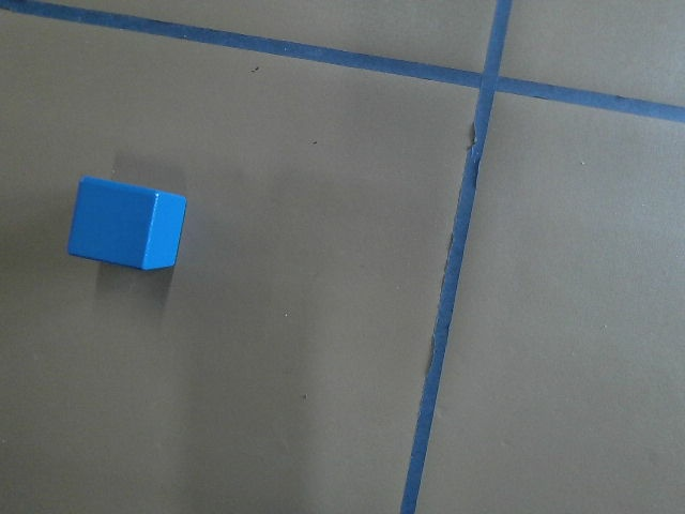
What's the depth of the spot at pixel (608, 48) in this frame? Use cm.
33.1 cm or so.
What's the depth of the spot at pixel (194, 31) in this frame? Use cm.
34.1 cm or so.
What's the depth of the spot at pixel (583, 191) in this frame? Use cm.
33.5 cm or so.
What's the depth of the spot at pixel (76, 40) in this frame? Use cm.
34.5 cm or so.
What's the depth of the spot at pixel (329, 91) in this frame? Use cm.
33.9 cm or so.
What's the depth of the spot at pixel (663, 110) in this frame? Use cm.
33.1 cm or so.
